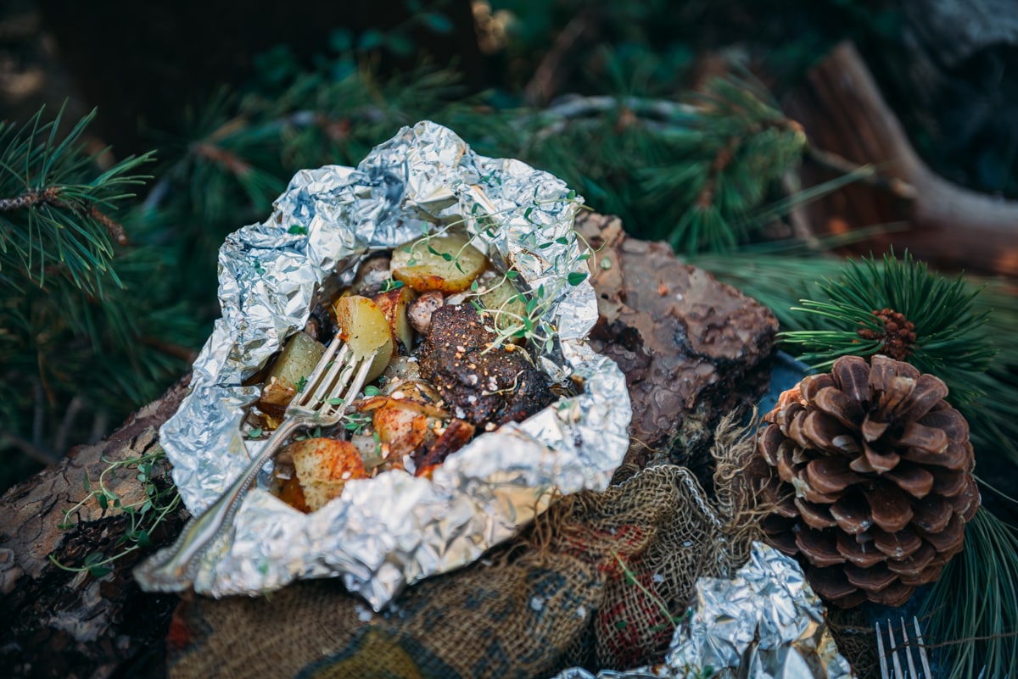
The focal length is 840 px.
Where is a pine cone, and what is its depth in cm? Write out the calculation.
Location: (865, 480)
Edges: (853, 356), (877, 602)
Size in pixels = sqrt((877 - 853)^2 + (602 - 356)^2) = 247 px
True size ≈ 11.9 cm
Distance from the camera = focal length * true size / size in pixels = 840 * 11.9 / 247 = 40.5 cm
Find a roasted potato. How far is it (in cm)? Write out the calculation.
Location: (439, 262)
Edges: (392, 266), (487, 259)
Size in pixels = sqrt((487 - 392)^2 + (266 - 259)^2) = 95 px
True size ≈ 5.2 cm
Distance from the camera = focal length * true size / size in pixels = 840 * 5.2 / 95 = 46.0 cm
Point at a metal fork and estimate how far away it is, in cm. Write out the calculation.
Location: (220, 515)
Edges: (151, 591), (371, 355)
Size in pixels = sqrt((371 - 151)^2 + (591 - 355)^2) = 323 px
True size ≈ 15.1 cm
Distance from the camera = focal length * true size / size in pixels = 840 * 15.1 / 323 = 39.3 cm
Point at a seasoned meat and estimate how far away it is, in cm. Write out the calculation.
Location: (479, 370)
Edges: (429, 328), (533, 414)
Size in pixels = sqrt((533 - 429)^2 + (414 - 328)^2) = 135 px
True size ≈ 6.7 cm
Distance from the camera = focal length * true size / size in pixels = 840 * 6.7 / 135 = 41.7 cm
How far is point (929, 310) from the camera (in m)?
0.458
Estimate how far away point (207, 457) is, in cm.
40.2
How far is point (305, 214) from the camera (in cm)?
46.6
